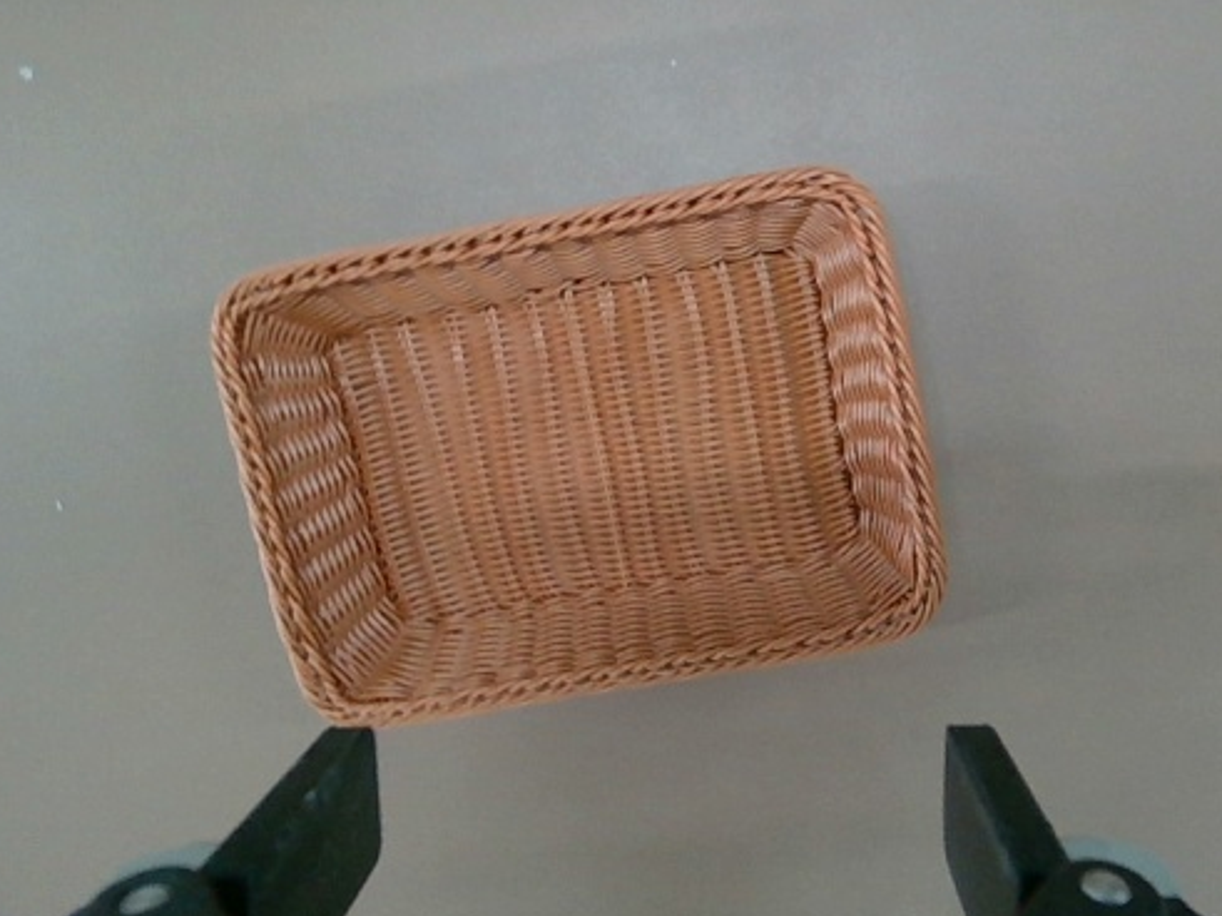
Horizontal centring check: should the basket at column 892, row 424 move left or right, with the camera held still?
left
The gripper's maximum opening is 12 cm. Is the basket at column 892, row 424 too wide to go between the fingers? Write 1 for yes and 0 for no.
1
